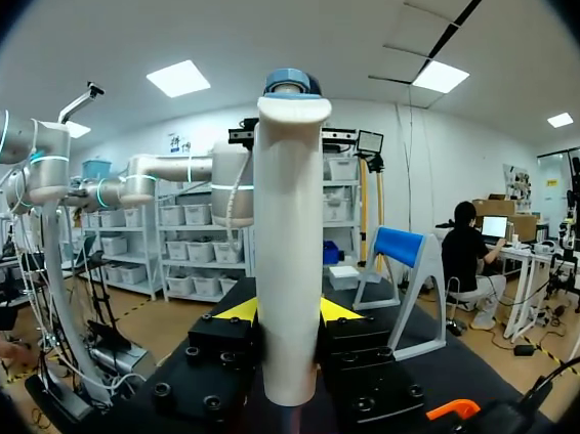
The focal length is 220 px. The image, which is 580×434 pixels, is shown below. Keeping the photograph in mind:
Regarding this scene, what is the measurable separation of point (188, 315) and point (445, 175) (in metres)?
3.869

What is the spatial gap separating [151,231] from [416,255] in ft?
10.680

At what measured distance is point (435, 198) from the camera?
2.599 meters

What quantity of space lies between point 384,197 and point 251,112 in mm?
2131

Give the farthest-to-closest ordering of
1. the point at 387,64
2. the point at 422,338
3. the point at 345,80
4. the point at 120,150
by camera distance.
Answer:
the point at 120,150
the point at 345,80
the point at 387,64
the point at 422,338

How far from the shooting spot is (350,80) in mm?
2168

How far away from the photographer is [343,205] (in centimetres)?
213.7

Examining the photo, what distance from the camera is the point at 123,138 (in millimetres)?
2848

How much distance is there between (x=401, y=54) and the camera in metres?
1.514

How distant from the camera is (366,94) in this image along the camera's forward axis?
2.464m

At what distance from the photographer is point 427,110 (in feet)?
8.437

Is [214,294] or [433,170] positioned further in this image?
[433,170]

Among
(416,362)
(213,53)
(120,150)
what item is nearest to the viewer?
(416,362)

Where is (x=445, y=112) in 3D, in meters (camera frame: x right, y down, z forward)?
(2.509, -1.715, 2.524)

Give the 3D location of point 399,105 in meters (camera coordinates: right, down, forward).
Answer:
(1.606, -1.647, 2.595)

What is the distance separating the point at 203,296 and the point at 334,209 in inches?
70.12

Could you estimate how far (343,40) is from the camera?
4.778 feet

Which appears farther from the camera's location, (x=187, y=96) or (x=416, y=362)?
(x=187, y=96)

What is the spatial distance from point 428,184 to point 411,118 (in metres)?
1.016

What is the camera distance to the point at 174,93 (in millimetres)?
2099

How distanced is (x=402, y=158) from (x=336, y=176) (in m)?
1.213

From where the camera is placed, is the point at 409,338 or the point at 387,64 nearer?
the point at 409,338

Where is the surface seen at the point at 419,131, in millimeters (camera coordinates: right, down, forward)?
(1904, -1268, 2592)
